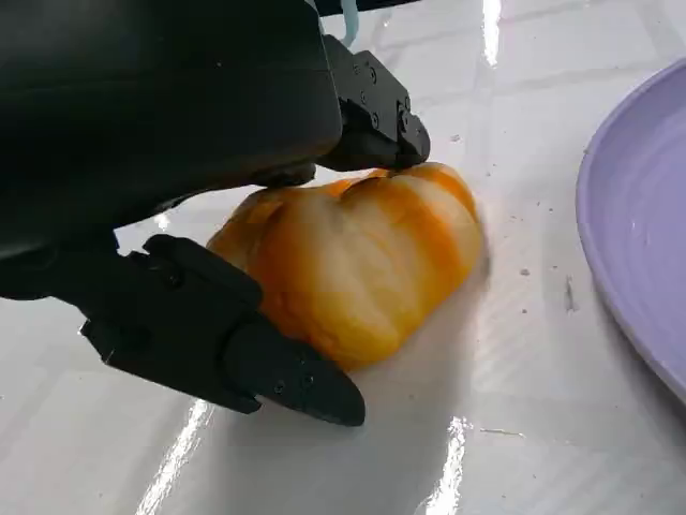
(1) Order point <376, 455> and point <615, 70> by distance to the camera: which is closest? Tell me briefly.
Solution: Of point <376, 455> and point <615, 70>, nearest the camera position is point <376, 455>.
(2) Find the depth of the bread @ <359, 259>. In m, please. Tell me briefly.
Solution: Seen from the camera, the bread @ <359, 259> lies at a depth of 0.128m.
(3) Estimate the depth separation of point <203, 442> relative to point <209, 363>. In m, please. Tell me briefly.
Solution: How much farther point <203, 442> is than point <209, 363> from the camera: 0.058m.
(4) Now find how far the bread @ <359, 259> is from point <615, 70>. In m, please. Tell me briefly.
Solution: Point <615, 70> and the bread @ <359, 259> are 0.184m apart.
(5) Quick one: point <110, 400> nearer the lens than point <588, 415>?
Solution: No
